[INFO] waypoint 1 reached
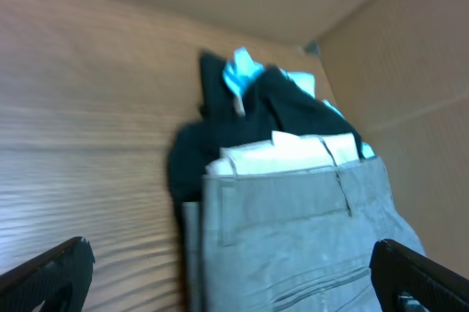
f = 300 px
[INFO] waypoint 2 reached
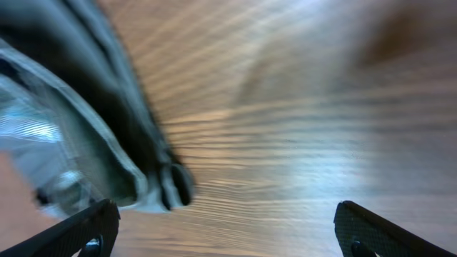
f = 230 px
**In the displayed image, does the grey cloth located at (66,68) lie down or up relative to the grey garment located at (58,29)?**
down

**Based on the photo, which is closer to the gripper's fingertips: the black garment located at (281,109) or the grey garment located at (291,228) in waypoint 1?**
grey garment

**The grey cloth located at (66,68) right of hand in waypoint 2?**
No.

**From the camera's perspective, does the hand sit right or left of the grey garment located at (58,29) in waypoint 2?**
right

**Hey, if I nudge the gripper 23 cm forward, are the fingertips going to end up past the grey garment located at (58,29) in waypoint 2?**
Yes.

